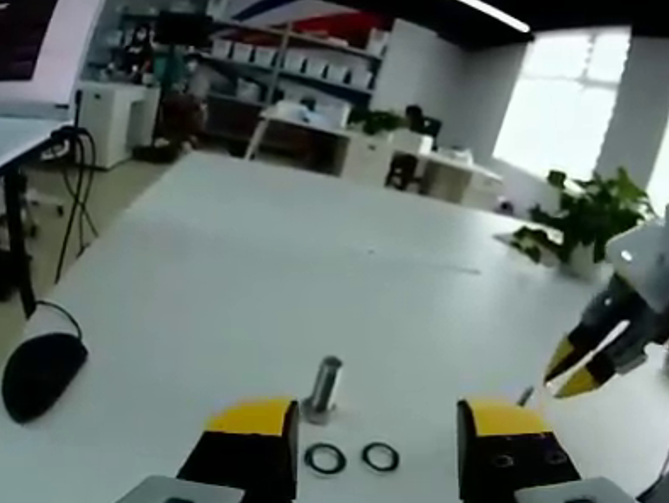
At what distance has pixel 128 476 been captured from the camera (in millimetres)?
204

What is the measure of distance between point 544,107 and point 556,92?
0.251 metres

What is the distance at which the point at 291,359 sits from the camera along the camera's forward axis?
384 millimetres

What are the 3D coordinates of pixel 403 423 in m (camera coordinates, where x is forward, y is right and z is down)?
(0.329, 0.066, 0.174)

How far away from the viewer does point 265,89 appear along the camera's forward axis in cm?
506.0

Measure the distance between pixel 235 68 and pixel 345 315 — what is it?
17.862 feet

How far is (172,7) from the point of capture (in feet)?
14.416

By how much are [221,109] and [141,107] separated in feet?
5.850

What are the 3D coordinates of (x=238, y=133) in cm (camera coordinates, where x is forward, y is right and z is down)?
(503.6, -145.0, -173.4)

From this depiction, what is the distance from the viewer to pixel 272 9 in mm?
4756

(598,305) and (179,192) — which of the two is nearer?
(598,305)

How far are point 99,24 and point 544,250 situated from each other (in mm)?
6666

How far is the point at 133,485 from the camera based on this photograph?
199mm

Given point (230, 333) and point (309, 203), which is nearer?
point (230, 333)

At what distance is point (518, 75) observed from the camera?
156.03 inches

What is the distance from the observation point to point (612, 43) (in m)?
2.370

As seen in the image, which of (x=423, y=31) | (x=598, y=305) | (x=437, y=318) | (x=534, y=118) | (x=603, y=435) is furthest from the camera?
(x=423, y=31)

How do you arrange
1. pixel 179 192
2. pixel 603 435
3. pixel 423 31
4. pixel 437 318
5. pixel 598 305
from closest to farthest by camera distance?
pixel 598 305, pixel 603 435, pixel 437 318, pixel 179 192, pixel 423 31

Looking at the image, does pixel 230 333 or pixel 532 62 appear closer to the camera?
pixel 230 333

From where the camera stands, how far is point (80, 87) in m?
2.562

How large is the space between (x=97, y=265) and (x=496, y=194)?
369.4 cm

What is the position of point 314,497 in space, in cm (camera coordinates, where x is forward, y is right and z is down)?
(23.8, -2.0, 19.4)

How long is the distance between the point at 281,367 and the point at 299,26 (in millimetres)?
5888
